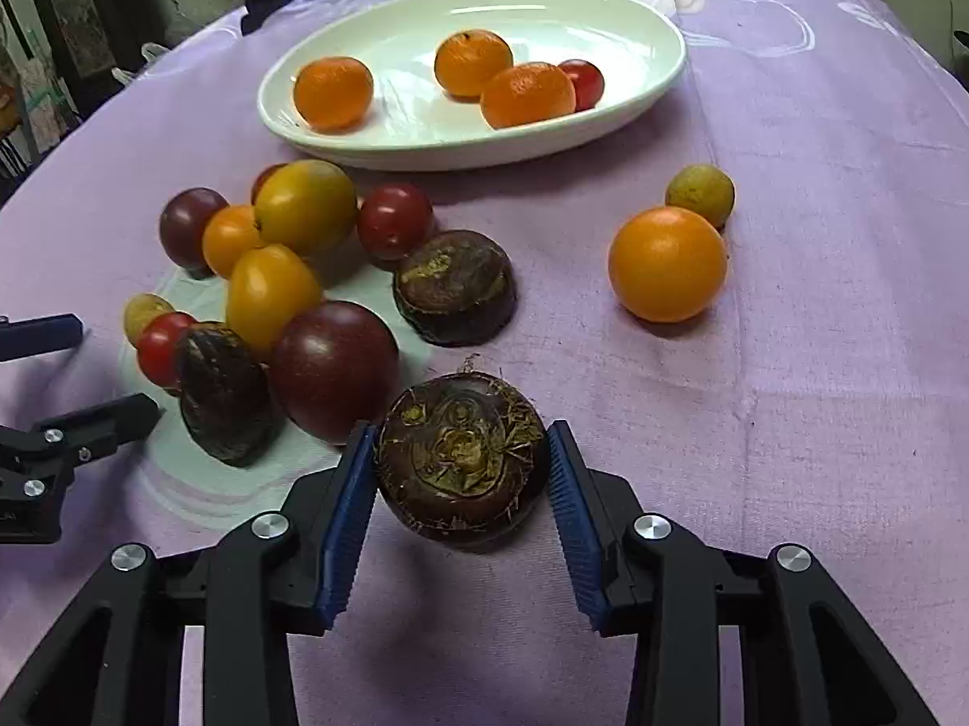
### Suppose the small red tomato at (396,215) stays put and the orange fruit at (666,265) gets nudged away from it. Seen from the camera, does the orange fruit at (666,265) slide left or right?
Right

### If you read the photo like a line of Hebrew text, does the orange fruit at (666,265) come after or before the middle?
Before

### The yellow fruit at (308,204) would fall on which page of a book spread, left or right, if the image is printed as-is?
Left

